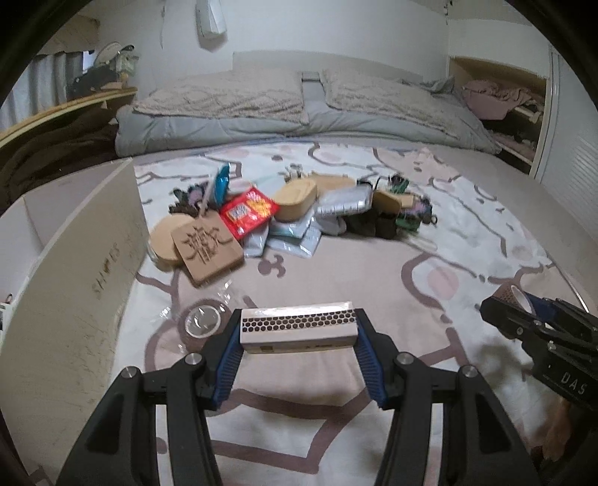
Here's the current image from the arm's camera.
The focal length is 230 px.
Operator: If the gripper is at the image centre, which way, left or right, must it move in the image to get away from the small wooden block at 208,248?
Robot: right
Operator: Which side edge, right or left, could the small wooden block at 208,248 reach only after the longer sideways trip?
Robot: right
